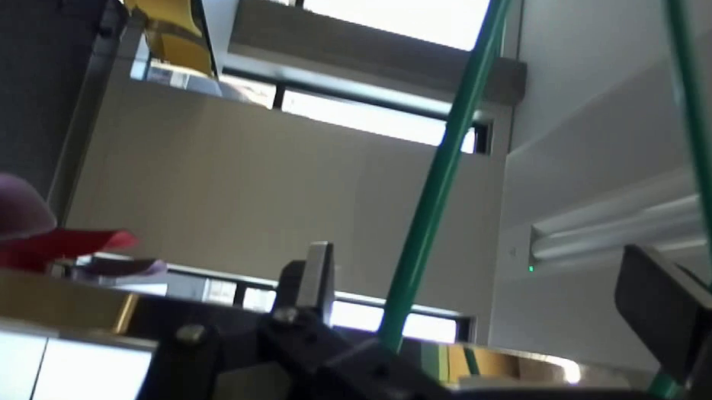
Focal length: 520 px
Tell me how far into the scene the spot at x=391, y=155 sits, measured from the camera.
about 144.3 inches
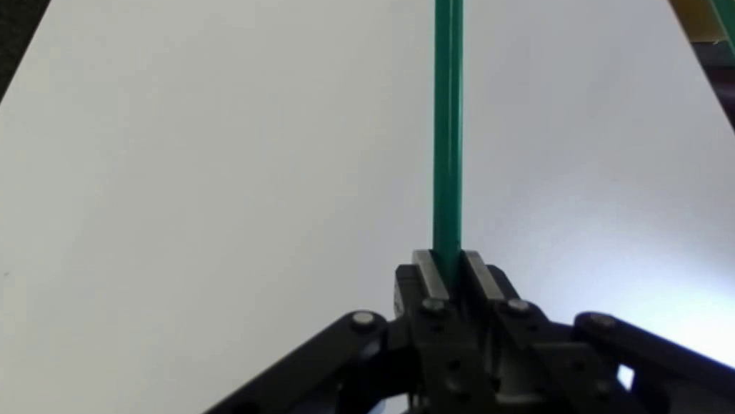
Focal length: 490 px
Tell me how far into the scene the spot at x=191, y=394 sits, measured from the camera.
about 16.5 inches
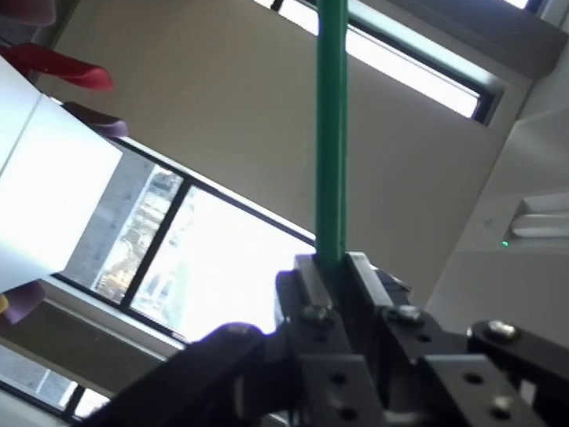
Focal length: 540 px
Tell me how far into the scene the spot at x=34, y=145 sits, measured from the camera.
about 64.2 inches
